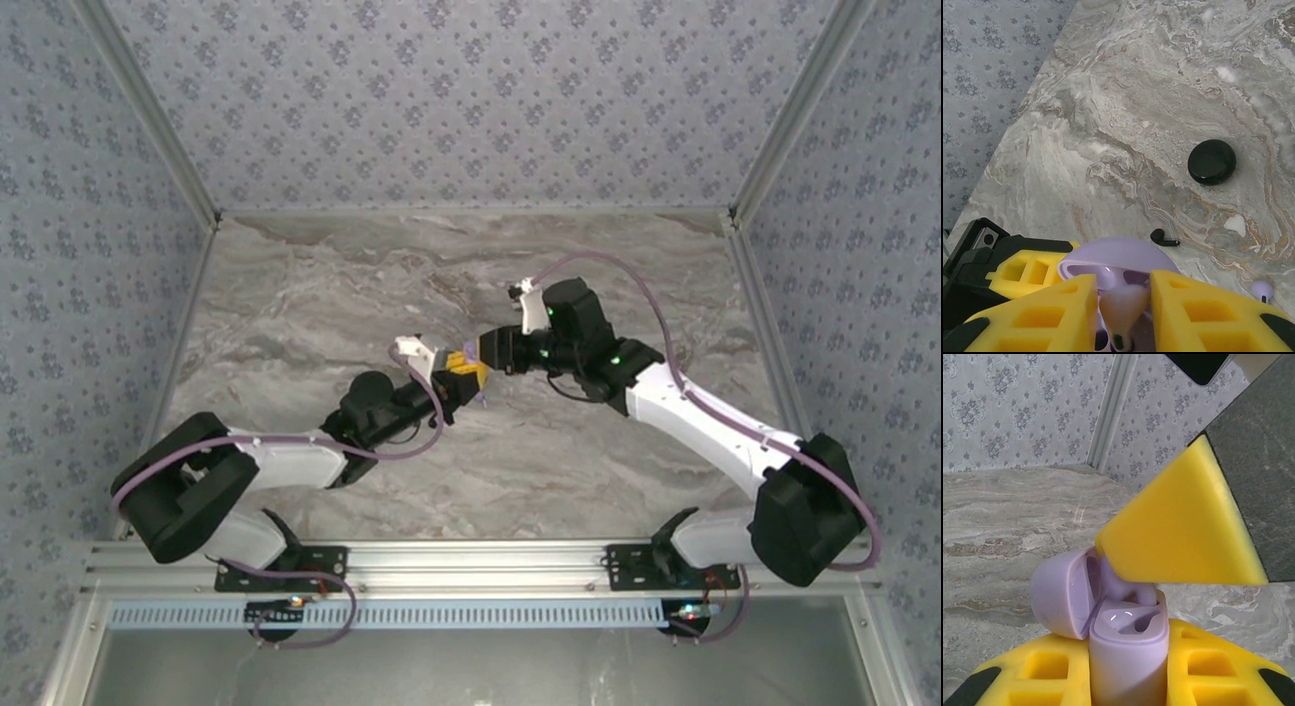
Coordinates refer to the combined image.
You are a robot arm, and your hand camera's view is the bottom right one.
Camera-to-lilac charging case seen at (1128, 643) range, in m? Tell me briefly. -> Estimated at 0.061 m.
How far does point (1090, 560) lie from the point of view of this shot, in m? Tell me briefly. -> Depth: 0.080 m.
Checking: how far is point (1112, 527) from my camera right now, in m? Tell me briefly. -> Maybe 0.074 m.
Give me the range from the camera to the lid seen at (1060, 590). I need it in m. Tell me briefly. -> Close to 0.064 m.
